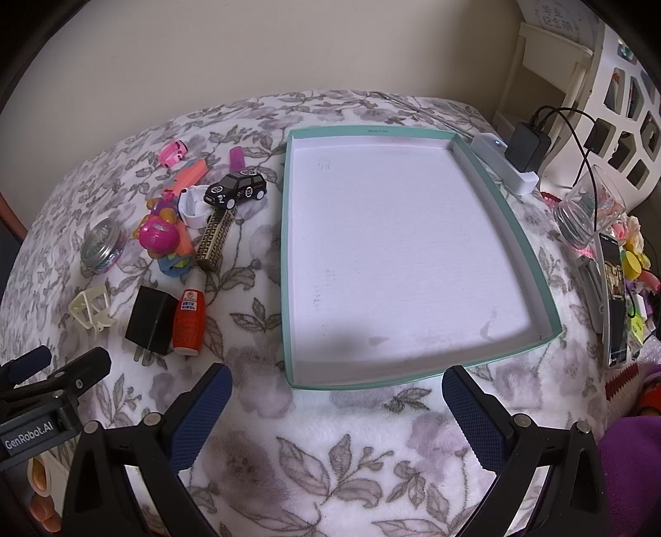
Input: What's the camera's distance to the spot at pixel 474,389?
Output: 8.1 cm
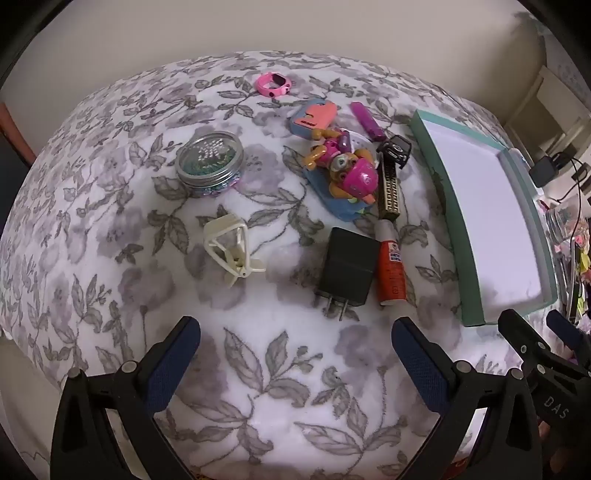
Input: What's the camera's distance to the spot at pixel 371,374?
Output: 16.1 cm
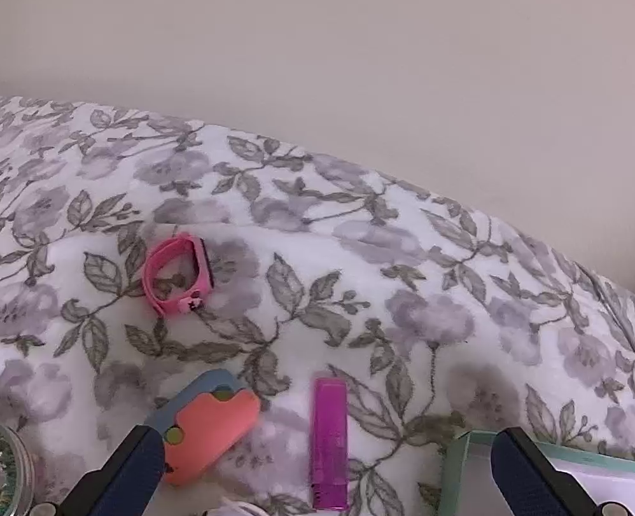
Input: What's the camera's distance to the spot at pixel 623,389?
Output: 26.0 cm
